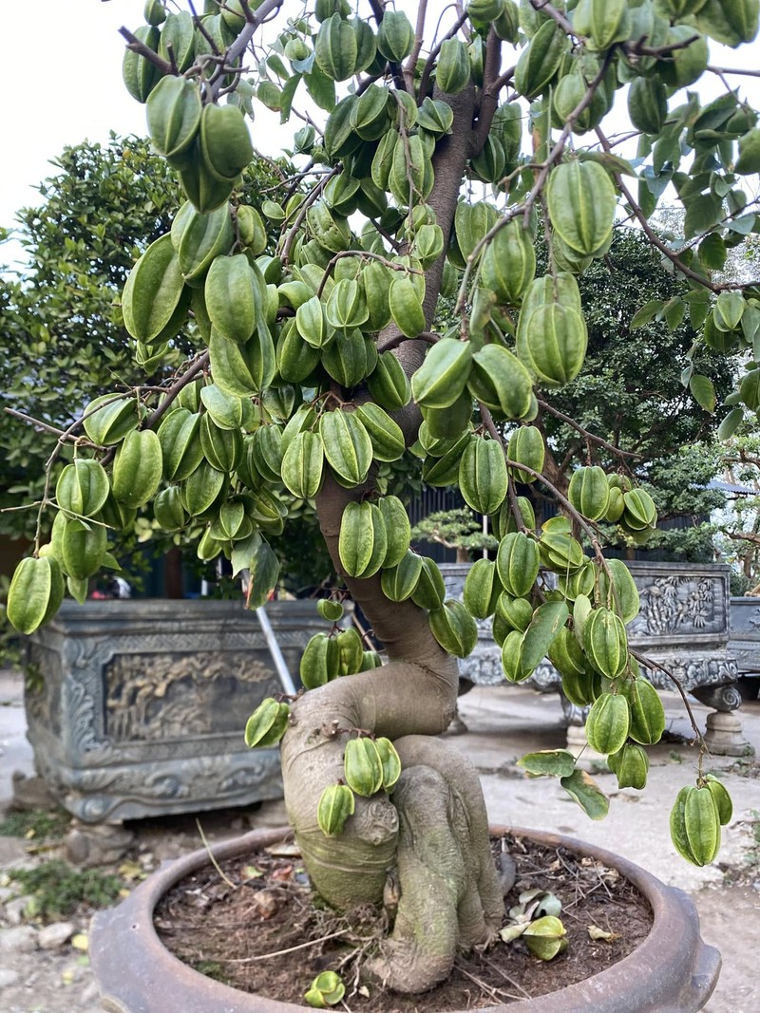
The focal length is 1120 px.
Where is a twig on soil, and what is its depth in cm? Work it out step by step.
Position in the image: (283, 951)
Edge pixels: (215, 959), (348, 932)
Size in the image = sqrt((348 - 215)**2 + (959 - 932)**2) = 136 px
Actual size ~ 22.3 cm
Depth = focal length * actual size / size in the image = 1120 * 22.3 / 136 = 183.6 cm
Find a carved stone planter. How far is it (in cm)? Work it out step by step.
Position in the image: (656, 635)
Edge pixels: (481, 632), (732, 653)
Size in the image = sqrt((732 - 481)**2 + (653 - 632)**2) = 252 px
Actual size ~ 104.4 cm
Depth = focal length * actual size / size in the image = 1120 * 104.4 / 252 = 464.0 cm
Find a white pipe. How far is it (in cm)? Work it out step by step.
Position in the image: (272, 643)
Edge pixels: (243, 571), (293, 695)
Size in the image = sqrt((293 - 243)**2 + (695 - 571)**2) = 134 px
Actual size ~ 35.6 cm
Depth = focal length * actual size / size in the image = 1120 * 35.6 / 134 = 297.6 cm
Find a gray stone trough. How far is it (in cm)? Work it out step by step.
Position in the image: (156, 706)
Edge pixels: (34, 755), (322, 628)
Size in the image = sqrt((322 - 34)**2 + (755 - 628)**2) = 315 px
Actual size ~ 91.6 cm
Depth = focal length * actual size / size in the image = 1120 * 91.6 / 315 = 325.7 cm
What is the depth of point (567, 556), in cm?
169.9
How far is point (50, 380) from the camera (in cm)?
304.7
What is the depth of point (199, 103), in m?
1.419
